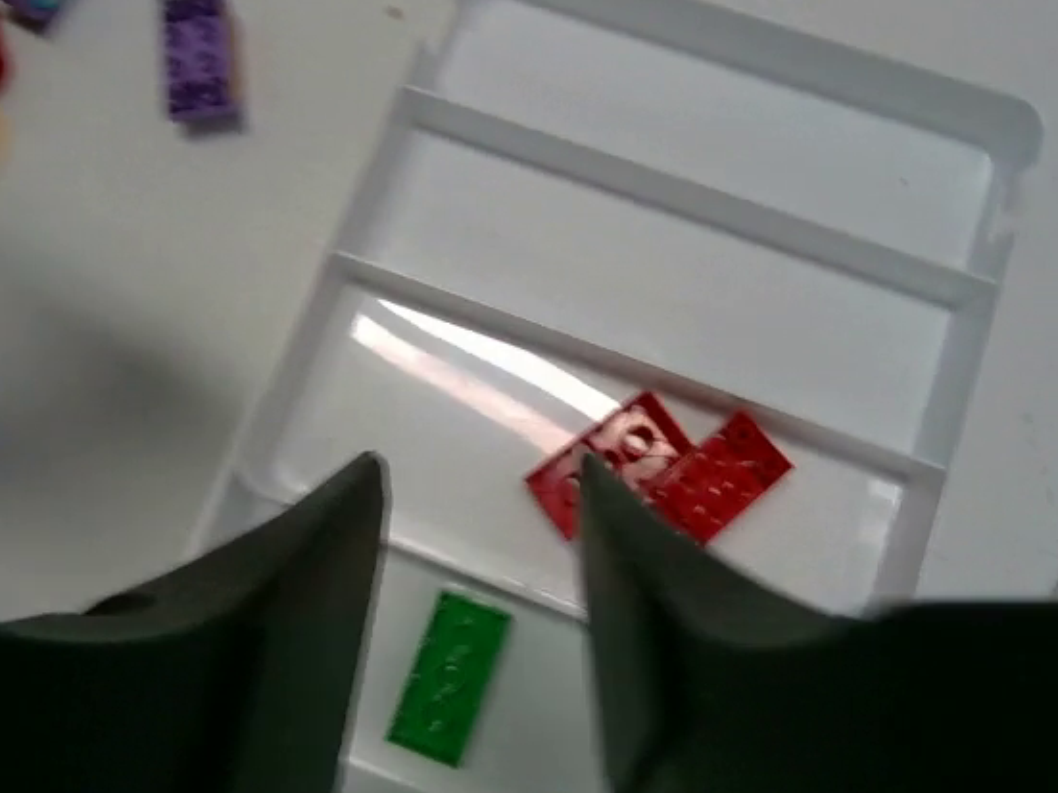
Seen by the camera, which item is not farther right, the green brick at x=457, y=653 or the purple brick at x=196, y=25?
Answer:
The purple brick
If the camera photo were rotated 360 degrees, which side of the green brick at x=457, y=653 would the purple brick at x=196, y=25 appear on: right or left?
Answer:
Left
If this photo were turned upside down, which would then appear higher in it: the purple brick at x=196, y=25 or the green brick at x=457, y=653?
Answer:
The green brick
